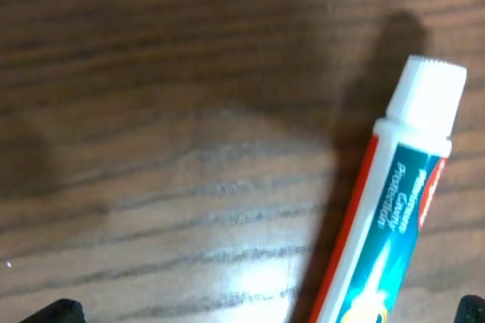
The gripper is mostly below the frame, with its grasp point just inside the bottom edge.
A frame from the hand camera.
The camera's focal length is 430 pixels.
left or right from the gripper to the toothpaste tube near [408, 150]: right
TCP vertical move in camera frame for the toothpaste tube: up
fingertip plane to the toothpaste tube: 33 millimeters
